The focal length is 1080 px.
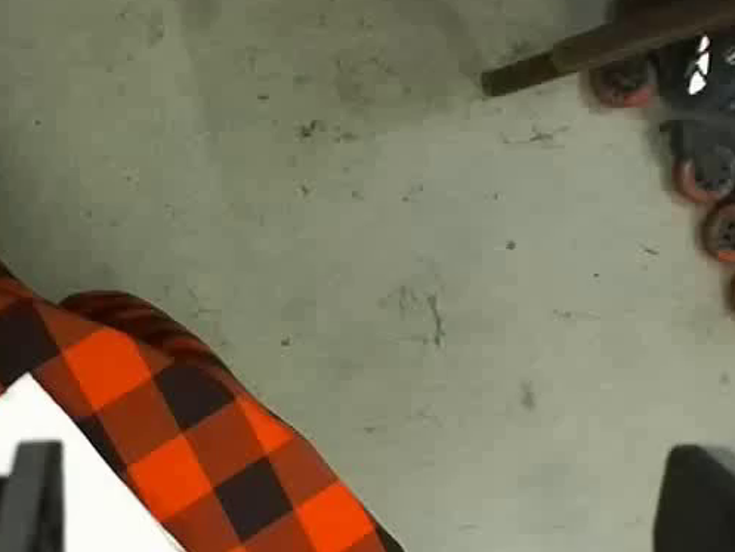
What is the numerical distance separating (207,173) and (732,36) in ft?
2.188

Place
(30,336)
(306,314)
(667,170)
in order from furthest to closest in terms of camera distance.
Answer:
(667,170) → (306,314) → (30,336)

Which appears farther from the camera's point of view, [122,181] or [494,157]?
[494,157]

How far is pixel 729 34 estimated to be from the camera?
147.8cm

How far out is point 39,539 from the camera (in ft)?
0.402

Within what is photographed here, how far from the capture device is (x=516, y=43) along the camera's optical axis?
154.3 cm

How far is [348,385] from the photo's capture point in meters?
1.432

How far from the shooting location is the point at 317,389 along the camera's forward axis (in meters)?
1.414

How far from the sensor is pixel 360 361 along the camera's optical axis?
56.74 inches

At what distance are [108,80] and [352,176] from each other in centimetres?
34.0

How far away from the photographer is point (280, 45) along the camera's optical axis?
4.607 feet

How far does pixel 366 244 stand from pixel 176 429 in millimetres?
822

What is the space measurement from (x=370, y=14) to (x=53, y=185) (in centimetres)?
47.4

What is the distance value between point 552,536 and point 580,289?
0.343m

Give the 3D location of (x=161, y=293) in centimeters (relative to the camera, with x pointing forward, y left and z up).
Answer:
(132.7, 25.3, -2.1)

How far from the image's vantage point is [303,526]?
67.7cm

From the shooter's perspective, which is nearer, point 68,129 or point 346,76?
point 68,129

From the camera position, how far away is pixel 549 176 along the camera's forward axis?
61.46 inches

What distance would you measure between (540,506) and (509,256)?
13.65 inches

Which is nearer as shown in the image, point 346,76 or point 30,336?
point 30,336

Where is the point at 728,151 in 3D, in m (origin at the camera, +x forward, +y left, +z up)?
(1.572, -0.462, 0.159)

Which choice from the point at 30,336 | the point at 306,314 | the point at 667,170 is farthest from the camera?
the point at 667,170

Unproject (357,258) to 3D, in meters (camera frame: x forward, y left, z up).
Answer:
(1.443, 0.016, 0.023)
